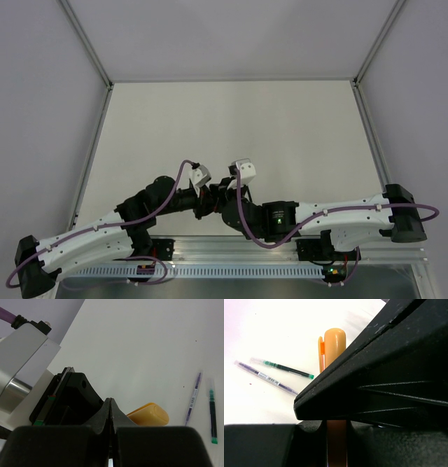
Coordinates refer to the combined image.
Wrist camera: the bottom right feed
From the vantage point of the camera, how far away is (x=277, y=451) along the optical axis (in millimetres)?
32

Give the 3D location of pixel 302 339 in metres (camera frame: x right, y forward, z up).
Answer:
(-0.096, 0.366, 0.119)

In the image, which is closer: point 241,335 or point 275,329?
point 241,335

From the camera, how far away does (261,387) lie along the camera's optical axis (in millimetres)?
286

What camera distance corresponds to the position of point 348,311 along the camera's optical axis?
0.474 metres

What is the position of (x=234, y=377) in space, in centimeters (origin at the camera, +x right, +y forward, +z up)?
(-21.1, 27.6, 1.3)

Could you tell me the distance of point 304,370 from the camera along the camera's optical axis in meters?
0.334

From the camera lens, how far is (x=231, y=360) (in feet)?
0.941

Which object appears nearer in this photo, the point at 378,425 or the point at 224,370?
the point at 378,425

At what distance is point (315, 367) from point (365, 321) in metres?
0.273

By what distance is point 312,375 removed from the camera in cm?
32.9

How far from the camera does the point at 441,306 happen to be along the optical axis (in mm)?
40

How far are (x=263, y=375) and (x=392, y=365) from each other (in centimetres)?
30.4

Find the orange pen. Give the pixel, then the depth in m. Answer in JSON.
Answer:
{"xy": [336, 453], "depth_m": 0.096}

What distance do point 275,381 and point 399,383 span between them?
288 mm

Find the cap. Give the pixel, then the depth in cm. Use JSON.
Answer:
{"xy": [334, 341], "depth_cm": 8.2}

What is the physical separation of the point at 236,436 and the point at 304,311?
17.59 inches

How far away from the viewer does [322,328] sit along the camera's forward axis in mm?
404

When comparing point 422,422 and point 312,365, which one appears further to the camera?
point 312,365
